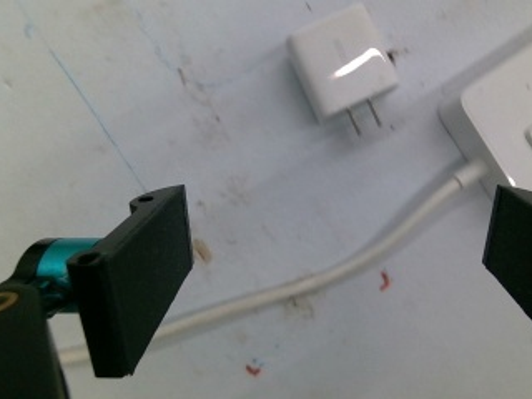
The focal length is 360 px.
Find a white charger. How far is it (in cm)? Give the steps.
Location: (343, 65)
Endpoints: (306, 93), (386, 56)
Apparent span = √((386 - 306)² + (93 - 56)²) = 88 px
Actual span ≈ 4.6 cm
Depth = focal length × actual span / apparent span = 360 × 4.6 / 88 = 18.8 cm
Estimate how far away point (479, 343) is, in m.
0.22
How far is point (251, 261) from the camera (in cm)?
21.8
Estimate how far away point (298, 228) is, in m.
0.22
